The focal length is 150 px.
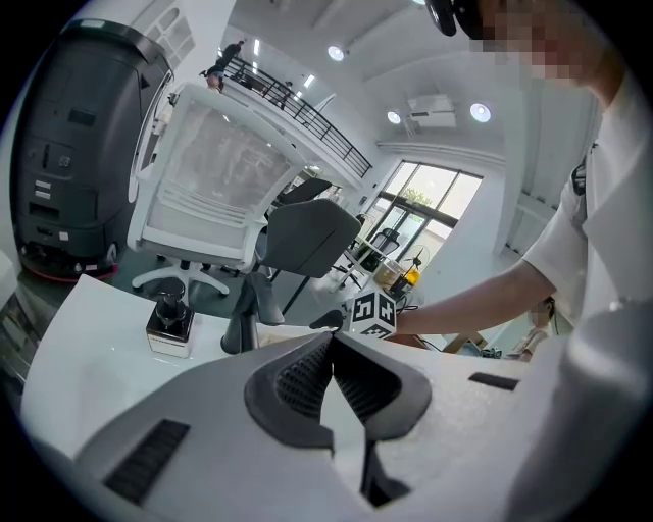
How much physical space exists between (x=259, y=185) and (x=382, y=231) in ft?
7.806

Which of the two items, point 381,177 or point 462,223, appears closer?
point 462,223

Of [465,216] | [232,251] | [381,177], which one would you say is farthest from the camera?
[381,177]

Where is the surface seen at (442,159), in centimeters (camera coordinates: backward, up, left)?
(-390.0, 325.5, -376.3)

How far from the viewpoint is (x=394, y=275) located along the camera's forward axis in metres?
3.825

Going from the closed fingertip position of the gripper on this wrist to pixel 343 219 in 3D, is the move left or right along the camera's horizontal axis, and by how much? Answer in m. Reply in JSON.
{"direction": "right", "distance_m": 0.055}

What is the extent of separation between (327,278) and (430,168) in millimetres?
5434

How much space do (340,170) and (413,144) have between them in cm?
286.8

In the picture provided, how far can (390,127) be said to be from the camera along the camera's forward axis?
192.13 inches

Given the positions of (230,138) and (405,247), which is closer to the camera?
(230,138)

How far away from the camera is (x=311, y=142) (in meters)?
4.577

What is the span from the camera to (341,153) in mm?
5239

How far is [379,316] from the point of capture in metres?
0.243

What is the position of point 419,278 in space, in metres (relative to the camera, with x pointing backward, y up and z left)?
(-3.655, -0.550, -2.377)

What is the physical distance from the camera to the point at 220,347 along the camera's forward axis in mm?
241

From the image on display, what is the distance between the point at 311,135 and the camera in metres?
4.375

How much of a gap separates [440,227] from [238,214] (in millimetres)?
4922

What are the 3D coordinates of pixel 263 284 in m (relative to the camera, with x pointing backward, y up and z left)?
(-0.209, -0.039, 0.092)

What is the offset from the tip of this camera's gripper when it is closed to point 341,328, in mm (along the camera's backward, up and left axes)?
(-203, -99, -20)

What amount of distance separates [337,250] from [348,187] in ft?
20.550

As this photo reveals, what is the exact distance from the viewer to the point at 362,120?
15.175 feet

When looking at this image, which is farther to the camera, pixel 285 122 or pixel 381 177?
pixel 381 177

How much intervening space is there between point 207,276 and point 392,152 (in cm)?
726.5

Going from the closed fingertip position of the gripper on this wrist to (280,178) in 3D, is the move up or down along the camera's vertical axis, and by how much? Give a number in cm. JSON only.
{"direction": "up", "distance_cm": 34.1}

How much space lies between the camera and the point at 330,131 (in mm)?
4597

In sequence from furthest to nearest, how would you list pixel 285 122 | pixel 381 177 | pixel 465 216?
1. pixel 381 177
2. pixel 285 122
3. pixel 465 216

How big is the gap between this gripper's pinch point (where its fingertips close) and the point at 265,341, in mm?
292
